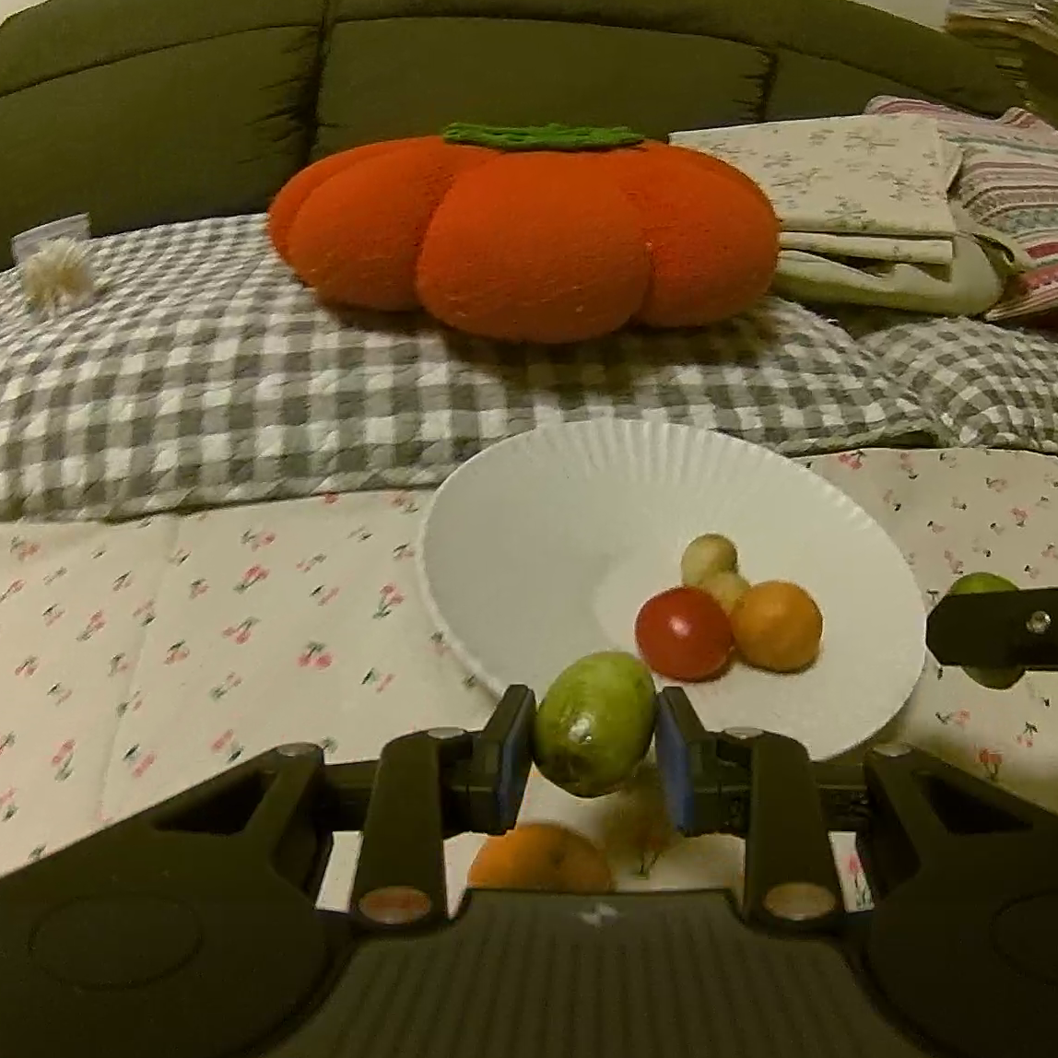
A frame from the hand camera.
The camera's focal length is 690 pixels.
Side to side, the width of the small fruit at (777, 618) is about 35 millimeters.
